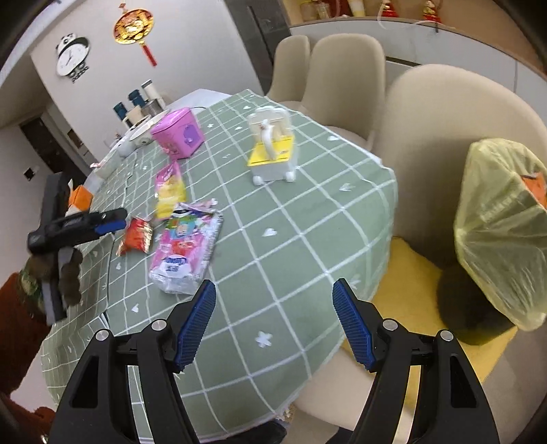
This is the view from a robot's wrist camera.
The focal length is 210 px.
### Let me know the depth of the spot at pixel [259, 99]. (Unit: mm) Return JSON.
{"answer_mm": 477}

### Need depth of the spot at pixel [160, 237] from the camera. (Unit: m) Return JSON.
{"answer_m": 0.276}

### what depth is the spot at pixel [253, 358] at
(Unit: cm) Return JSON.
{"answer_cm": 15.4}

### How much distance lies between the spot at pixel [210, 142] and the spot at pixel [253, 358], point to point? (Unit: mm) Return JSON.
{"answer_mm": 396}

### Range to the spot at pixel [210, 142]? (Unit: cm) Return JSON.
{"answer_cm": 39.9}

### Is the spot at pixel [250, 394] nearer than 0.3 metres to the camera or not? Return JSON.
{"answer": true}

